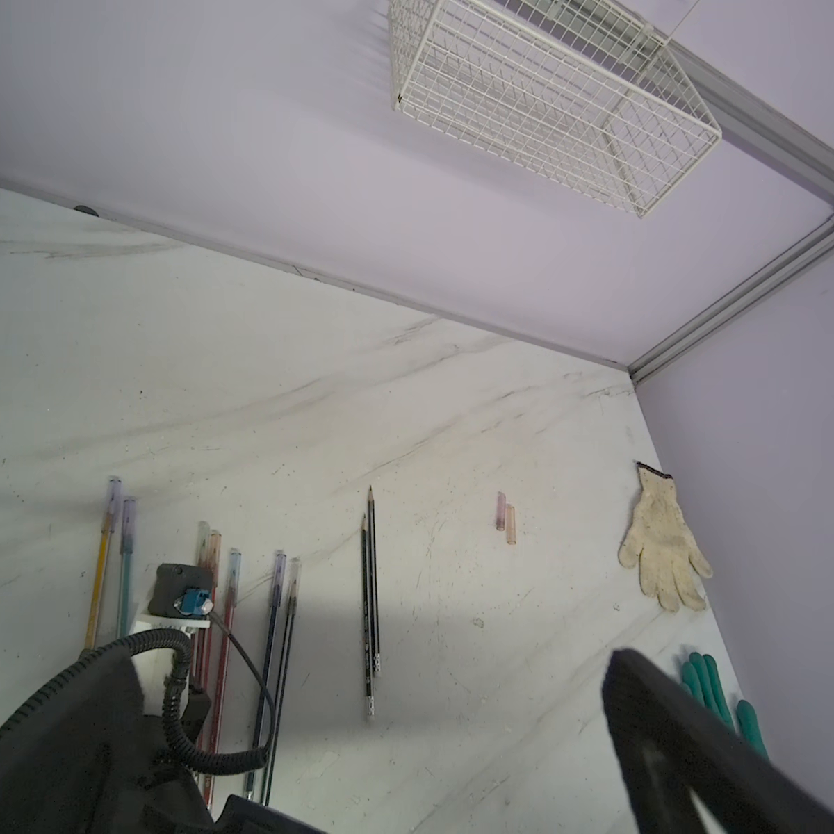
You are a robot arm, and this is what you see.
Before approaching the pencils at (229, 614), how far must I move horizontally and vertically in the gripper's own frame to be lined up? Left: 13.7 centimetres, down: 26.2 centimetres
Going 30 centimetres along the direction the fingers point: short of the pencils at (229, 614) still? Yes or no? No
